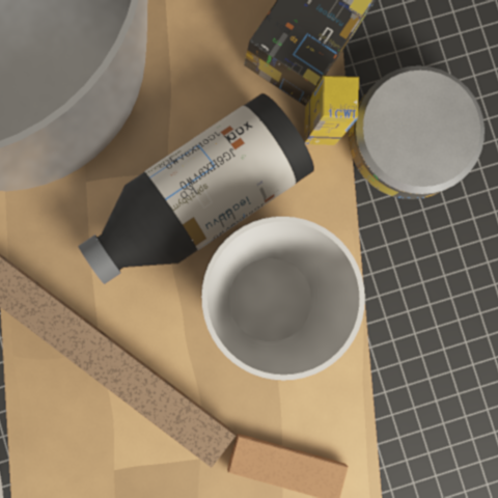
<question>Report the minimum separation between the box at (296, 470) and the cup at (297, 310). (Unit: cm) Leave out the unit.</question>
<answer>6</answer>
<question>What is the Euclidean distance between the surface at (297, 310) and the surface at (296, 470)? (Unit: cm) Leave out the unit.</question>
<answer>10</answer>
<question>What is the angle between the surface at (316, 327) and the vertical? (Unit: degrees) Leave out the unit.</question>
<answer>14</answer>
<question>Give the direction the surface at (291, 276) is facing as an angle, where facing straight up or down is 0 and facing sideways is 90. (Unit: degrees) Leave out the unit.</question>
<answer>0</answer>
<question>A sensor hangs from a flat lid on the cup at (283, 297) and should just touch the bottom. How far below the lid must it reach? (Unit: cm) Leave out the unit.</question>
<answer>8</answer>
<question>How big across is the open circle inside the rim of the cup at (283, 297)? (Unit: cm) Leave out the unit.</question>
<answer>9</answer>
